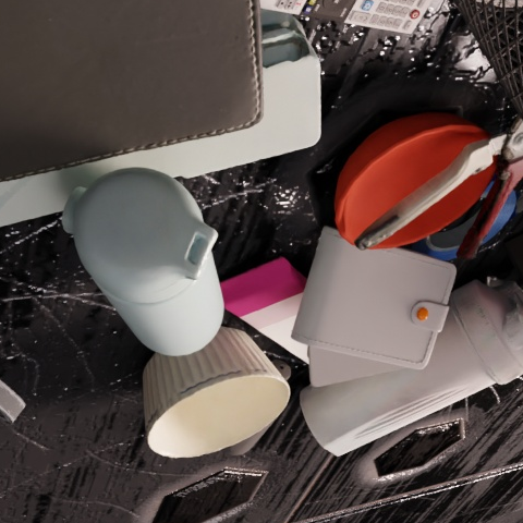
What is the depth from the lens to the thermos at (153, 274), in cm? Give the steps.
Opposite edges: (99, 177), (210, 341)
True size across the line of sight ≈ 11.5 cm
Size in the image = √((210 − 99)² + (341 − 177)²) = 198 px
Focal length ≈ 1000 px
Depth = focal length × true size / size in the image = 1000 × 11.5 / 198 = 58.1 cm
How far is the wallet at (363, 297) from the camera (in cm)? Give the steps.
Opposite edges: (381, 249), (341, 382)
True size across the line of sight ≈ 10.4 cm
Size in the image = √((381 − 341)² + (382 − 249)²) = 139 px
Depth = focal length × true size / size in the image = 1000 × 10.4 / 139 = 74.8 cm
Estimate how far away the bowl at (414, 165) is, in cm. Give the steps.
Opposite edges: (337, 180), (491, 180)
True size across the line of sight ≈ 10.5 cm
Size in the image = 491 − 337 = 154 px
Depth = focal length × true size / size in the image = 1000 × 10.5 / 154 = 68.2 cm
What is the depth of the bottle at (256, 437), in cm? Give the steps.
Opposite edges: (288, 365), (238, 456)
True size across the line of sight ≈ 9.0 cm
Size in the image = √((288 − 238)² + (456 − 365)²) = 104 px
Depth = focal length × true size / size in the image = 1000 × 9.0 / 104 = 86.5 cm
